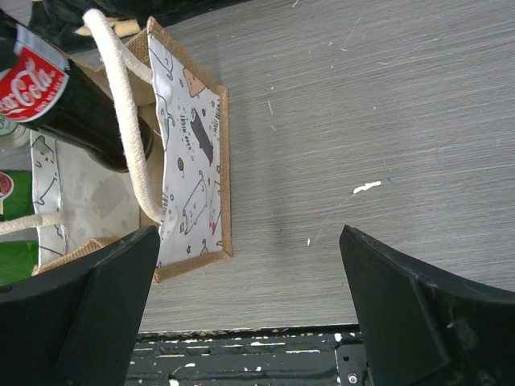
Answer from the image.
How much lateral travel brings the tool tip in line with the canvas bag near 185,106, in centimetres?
left by 6.4 centimetres

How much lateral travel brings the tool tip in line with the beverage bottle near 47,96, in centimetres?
left by 13.0 centimetres

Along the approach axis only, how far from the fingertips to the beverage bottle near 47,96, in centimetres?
9.6 centimetres

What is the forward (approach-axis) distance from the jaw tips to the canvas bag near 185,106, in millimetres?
184 millimetres

